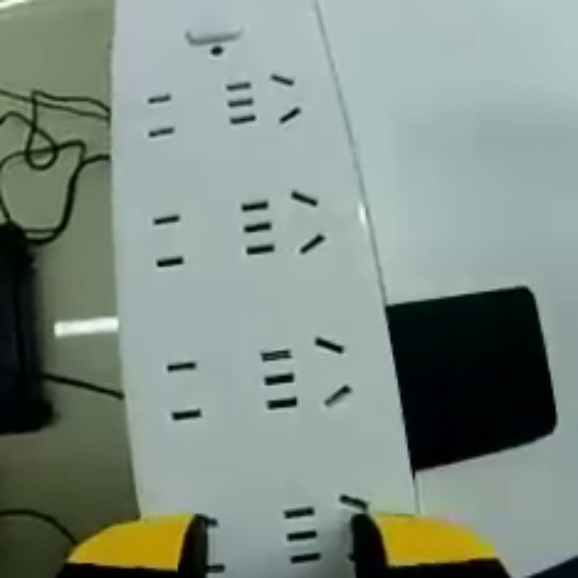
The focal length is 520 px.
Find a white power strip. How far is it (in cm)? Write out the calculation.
Location: (250, 307)
Edges: (121, 324), (377, 281)
Apparent span = √((377 − 121)² + (324 − 281)²) = 260 px
Physical span ≈ 7.1 cm
Depth = focal length × physical span ÷ apparent span = 520 × 7.1 ÷ 260 = 14.2 cm
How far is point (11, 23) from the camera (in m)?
1.048
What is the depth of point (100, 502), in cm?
80.8
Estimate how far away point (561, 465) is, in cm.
14.5
